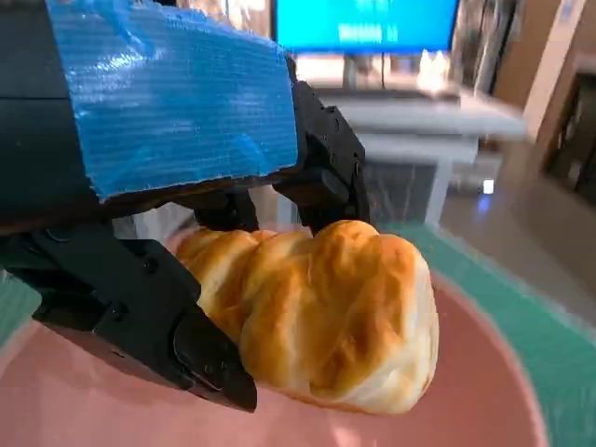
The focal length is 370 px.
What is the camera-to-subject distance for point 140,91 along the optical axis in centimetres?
6.0

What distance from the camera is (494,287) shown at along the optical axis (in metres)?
0.34

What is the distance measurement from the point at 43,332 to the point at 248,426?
0.12 m

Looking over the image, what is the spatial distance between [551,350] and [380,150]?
71.5cm

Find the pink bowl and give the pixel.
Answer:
(484, 410)

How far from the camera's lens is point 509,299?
0.33 meters

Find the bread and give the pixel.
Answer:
[325,316]

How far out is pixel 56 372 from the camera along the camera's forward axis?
0.15 m

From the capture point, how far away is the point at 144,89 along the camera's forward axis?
0.197ft

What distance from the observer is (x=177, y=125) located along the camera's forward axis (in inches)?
2.55

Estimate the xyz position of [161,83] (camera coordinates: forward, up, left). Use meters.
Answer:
(0.062, 0.024, 0.023)

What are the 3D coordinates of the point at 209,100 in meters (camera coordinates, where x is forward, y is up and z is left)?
(0.068, 0.024, 0.016)

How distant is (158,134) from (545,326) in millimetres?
343

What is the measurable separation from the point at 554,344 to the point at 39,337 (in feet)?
1.11

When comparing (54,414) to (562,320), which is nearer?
(54,414)

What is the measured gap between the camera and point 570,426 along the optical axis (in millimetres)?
222

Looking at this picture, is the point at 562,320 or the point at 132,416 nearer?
the point at 132,416

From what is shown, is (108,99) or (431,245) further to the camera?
(431,245)

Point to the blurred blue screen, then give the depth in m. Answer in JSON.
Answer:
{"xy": [365, 25], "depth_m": 0.962}

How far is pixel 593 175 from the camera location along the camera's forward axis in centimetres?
205.0
